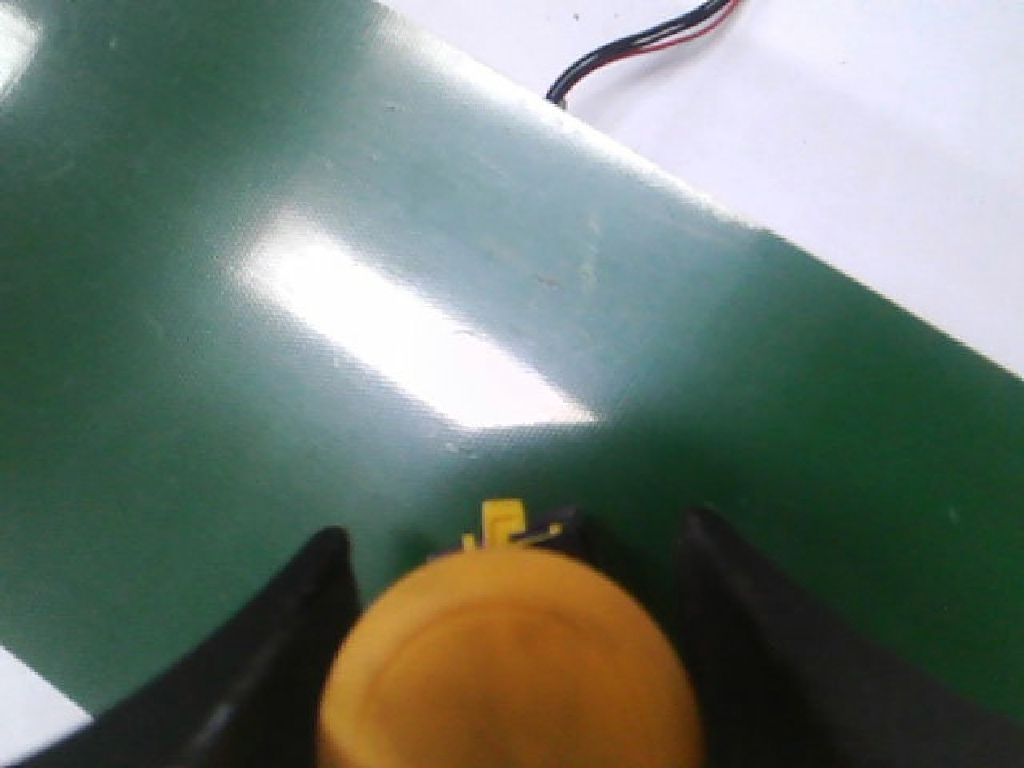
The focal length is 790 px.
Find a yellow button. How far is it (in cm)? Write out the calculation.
Pixel: (509, 672)
Edges: (336, 658), (676, 658)
Size in the image = 676 - 336 = 340 px
Real size ≈ 3.8 cm
Distance from the camera = focal length · real size / size in the image = 790 · 3.8 / 340 = 8.8 cm
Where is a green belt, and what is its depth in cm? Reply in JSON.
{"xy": [320, 320], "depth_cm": 15.7}
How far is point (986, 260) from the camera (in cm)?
22.2
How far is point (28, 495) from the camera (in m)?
0.155
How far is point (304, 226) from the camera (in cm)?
15.9
